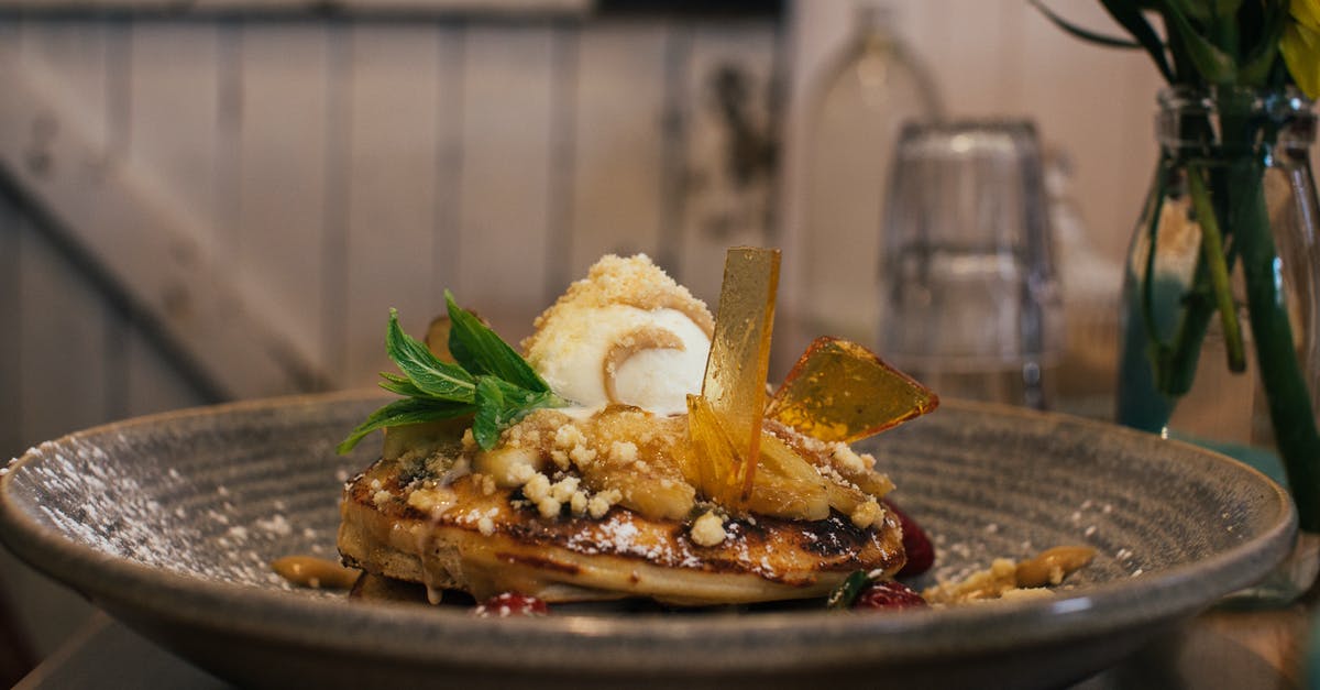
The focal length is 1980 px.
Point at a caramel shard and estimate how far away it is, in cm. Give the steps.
Position in the image: (744, 359)
Opposite edges: (733, 506), (748, 248)
Size in the image = sqrt((748 - 733)**2 + (506 - 248)**2) = 258 px
Physical size ~ 5.8 cm
Depth = focal length * physical size / size in the image = 1980 * 5.8 / 258 = 44.5 cm
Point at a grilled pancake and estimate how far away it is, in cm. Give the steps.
Position in the image: (596, 547)
Opposite edges: (339, 532), (898, 567)
Size in the image = sqrt((898 - 339)**2 + (567 - 532)**2) = 560 px
Physical size ~ 11.9 cm
Depth = focal length * physical size / size in the image = 1980 * 11.9 / 560 = 42.1 cm
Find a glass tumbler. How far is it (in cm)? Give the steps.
Position in the image: (971, 263)
Opposite edges: (958, 123), (982, 398)
Size in the image = sqrt((982 - 958)**2 + (398 - 123)**2) = 276 px
Physical size ~ 10.7 cm
Depth = focal length * physical size / size in the image = 1980 * 10.7 / 276 = 76.8 cm
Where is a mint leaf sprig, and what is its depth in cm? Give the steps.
Position in the image: (457, 382)
Opposite edges: (381, 385), (543, 380)
Size in the image = sqrt((543 - 381)**2 + (385 - 380)**2) = 162 px
Physical size ~ 3.7 cm
Depth = focal length * physical size / size in the image = 1980 * 3.7 / 162 = 45.2 cm
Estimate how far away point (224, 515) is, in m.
0.498
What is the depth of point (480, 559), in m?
0.418
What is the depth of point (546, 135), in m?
1.065
